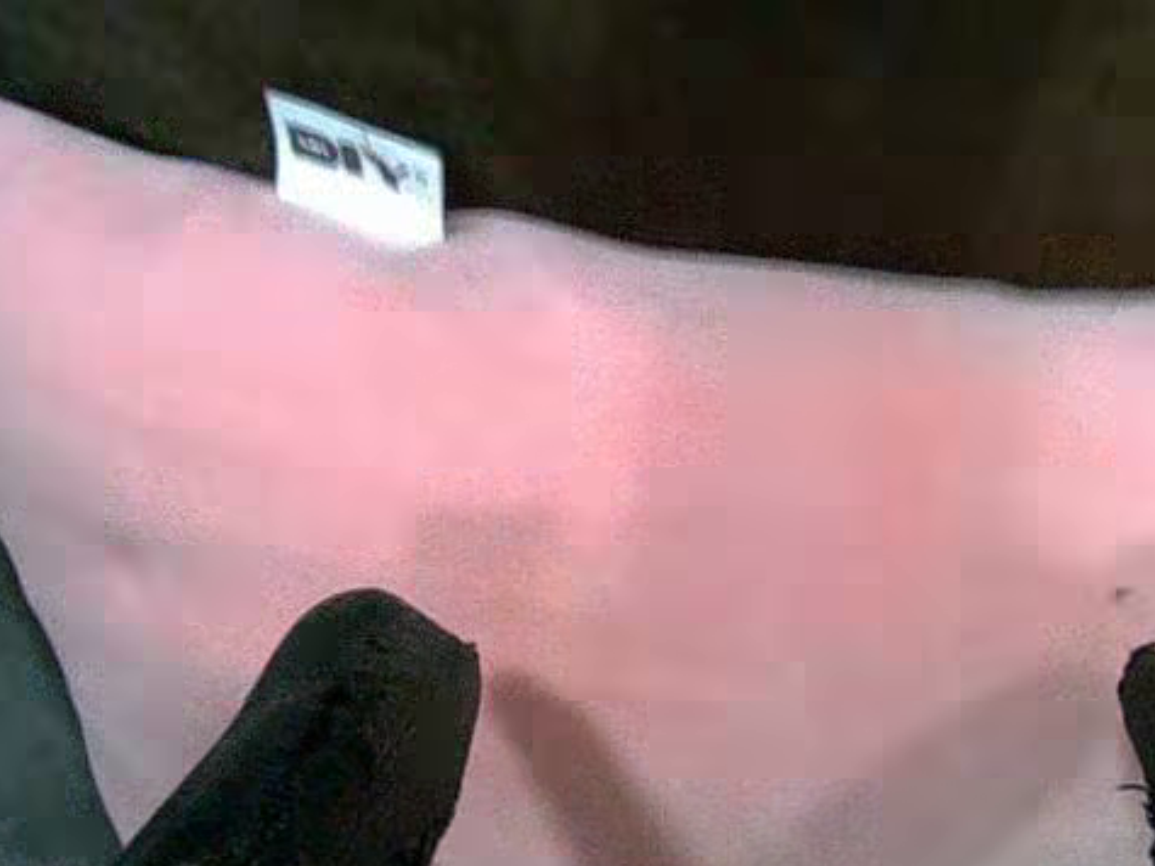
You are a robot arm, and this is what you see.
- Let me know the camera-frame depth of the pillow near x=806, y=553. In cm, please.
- 13 centimetres
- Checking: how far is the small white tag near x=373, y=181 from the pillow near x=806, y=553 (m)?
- 0.08 metres
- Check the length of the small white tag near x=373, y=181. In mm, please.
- 25 millimetres
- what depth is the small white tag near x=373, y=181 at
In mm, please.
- 136 millimetres
